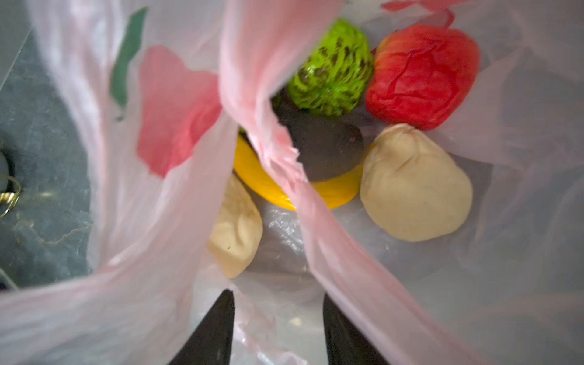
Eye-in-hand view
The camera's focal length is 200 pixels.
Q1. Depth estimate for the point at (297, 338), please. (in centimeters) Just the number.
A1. 20.3

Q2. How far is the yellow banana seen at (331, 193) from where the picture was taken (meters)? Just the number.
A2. 0.177

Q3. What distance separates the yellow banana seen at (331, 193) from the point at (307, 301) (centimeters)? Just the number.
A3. 10.6

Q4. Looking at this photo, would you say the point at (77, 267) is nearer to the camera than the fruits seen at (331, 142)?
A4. No

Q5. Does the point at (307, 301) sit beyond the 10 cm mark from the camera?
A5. Yes

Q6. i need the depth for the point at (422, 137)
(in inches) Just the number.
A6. 5.9

